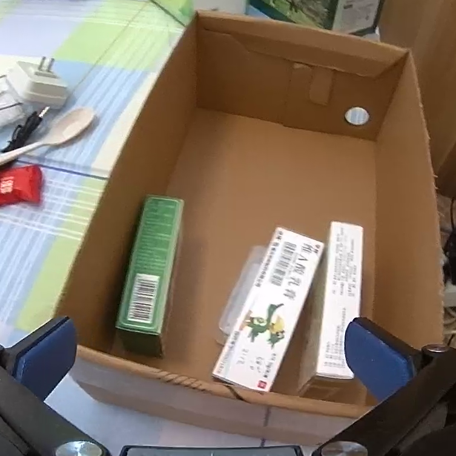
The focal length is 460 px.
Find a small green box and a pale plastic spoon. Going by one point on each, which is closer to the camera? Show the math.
Small green box: pixel (146, 296), depth: about 31.6 cm
Pale plastic spoon: pixel (72, 123), depth: about 48.8 cm
Depths: 31.6 < 48.8
Closer to the camera: small green box
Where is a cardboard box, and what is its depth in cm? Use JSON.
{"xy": [240, 129], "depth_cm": 49.4}
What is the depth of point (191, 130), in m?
0.488
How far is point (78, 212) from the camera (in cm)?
43.1
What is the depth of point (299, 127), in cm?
49.5
